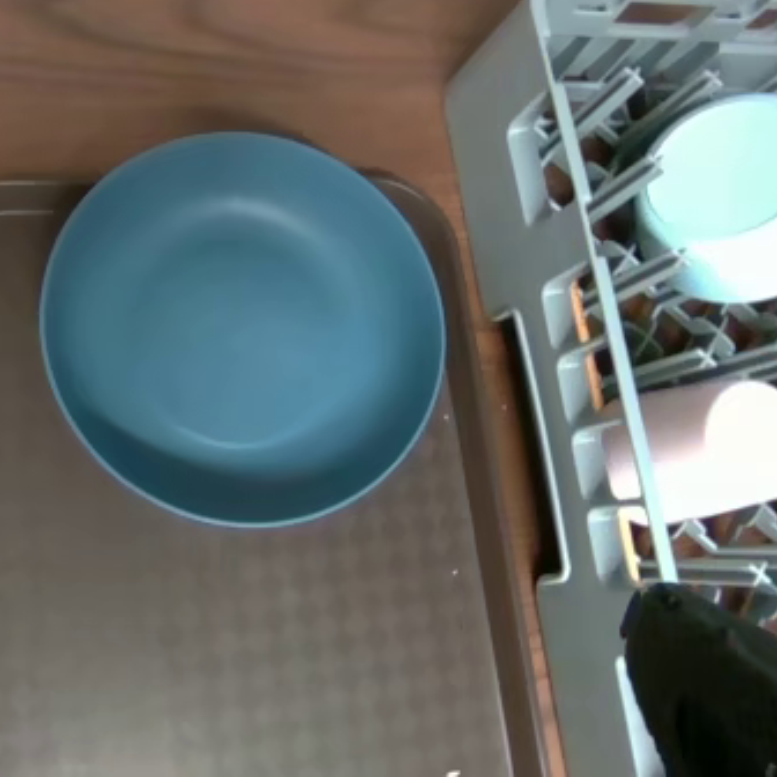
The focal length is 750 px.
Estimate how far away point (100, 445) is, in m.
0.350
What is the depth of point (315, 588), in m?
0.392
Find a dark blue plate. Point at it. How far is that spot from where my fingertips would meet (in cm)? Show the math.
Where the fingertips would meet: at (273, 628), depth ≈ 9.5 cm
Dark blue plate: at (241, 317), depth ≈ 41.7 cm
Ahead = object depth - fingertip depth = 41.7 - 9.5 = 32.2 cm
Right of the fingertips ≈ -2.1 cm
Down from the fingertips ≈ -5.8 cm
Total distance = √(ahead² + right² + down²) = √(32.2² + (-2.1)² + (-5.8)²) = 32.8 cm
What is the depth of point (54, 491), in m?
0.375
